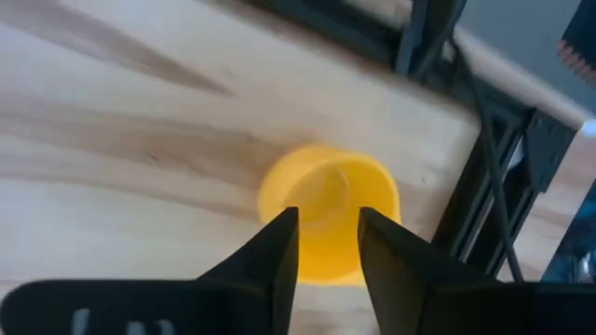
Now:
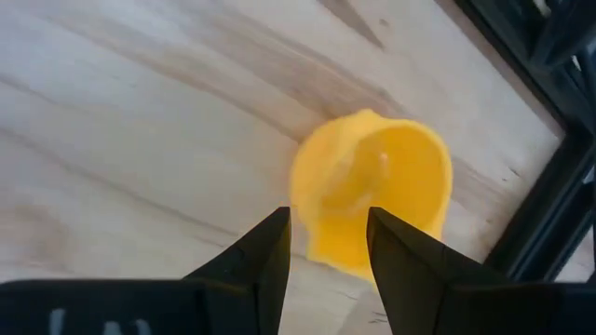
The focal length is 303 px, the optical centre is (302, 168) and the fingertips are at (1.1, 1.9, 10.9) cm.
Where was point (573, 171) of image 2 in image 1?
[493, 157]
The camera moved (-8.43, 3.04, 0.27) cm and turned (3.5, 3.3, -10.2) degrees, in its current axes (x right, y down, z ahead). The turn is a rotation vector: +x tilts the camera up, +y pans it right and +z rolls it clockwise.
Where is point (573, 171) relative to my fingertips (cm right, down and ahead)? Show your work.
Same point in image 1: (493, 157)
Lens distortion: small
Without the rotation = (493, 157) rotated by (-3.5, -3.3, 10.2) degrees = (467, 207)
Parallax in x = 467 - 573 = -106 px
Pixels from centre = 467 - 302 = 165 px
Depth = (focal length × move right - pixels from centre × move ahead) / parallax = (303 × (-8.43) - 165 × 0.27) / (-106) = (-2554.29 - 44.55) / (-106) = -2598.84 / (-106) = 24.5 cm
Right of the camera ≈ 22.2 cm
Down from the camera ≈ 0.2 cm
From the fingertips = (right, down, depth) - fingertips = (22.2, 0.2, 24.5) - (1.1, 1.9, 10.9) = (21.1, -1.7, 13.6) cm
Would the fingertips close on that exact spot? no
